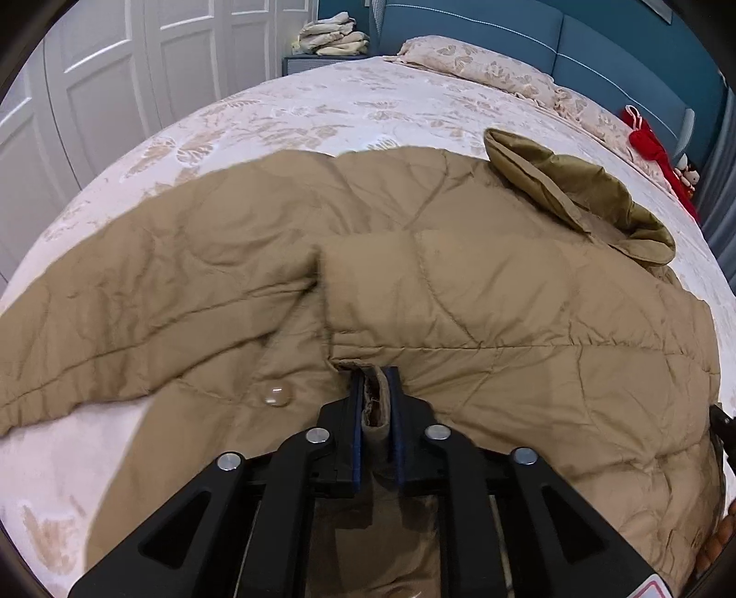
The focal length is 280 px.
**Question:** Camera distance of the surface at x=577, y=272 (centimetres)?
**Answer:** 14.9 cm

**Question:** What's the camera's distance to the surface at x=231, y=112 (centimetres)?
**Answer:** 34.0 cm

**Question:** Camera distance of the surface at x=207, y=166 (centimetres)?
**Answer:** 23.9 cm

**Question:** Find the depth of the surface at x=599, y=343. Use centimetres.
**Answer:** 12.6 cm

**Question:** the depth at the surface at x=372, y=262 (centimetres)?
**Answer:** 12.3 cm

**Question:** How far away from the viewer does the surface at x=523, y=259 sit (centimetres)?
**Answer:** 13.6 cm

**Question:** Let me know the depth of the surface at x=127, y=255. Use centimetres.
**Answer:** 13.8 cm

